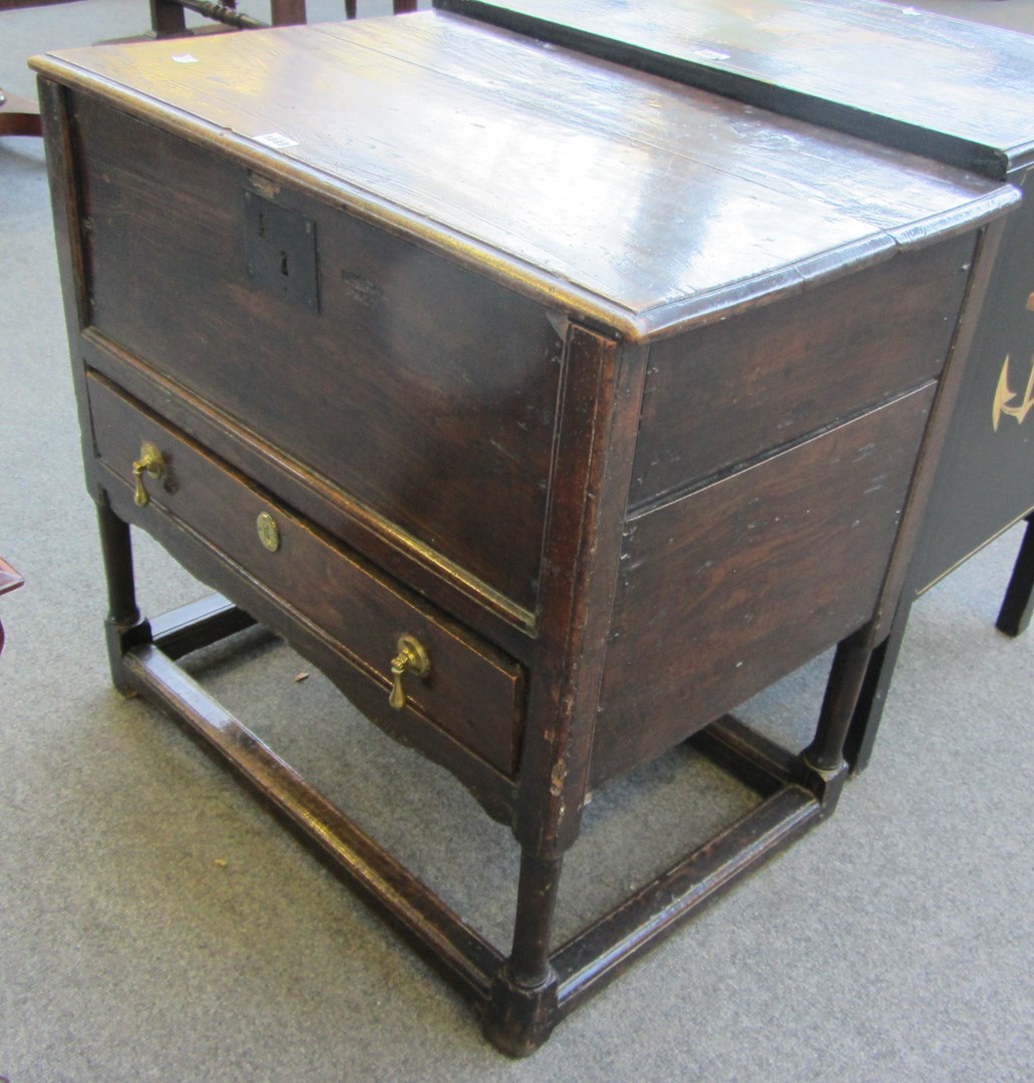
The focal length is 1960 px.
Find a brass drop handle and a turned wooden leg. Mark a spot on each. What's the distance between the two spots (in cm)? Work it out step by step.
Brass drop handle: pixel (405, 665), depth ≈ 171.9 cm
Turned wooden leg: pixel (528, 966), depth ≈ 183.3 cm
Difference in the image plane ≈ 30.9 cm
Depth difference = 183.3 − 171.9 = 11.4 cm
Straight-line distance = √(difference in the image plane² + depth difference²) = √(30.9² + 11.4²) = 32.9 cm
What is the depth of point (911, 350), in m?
1.76
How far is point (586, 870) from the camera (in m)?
2.10
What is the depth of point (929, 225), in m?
1.62
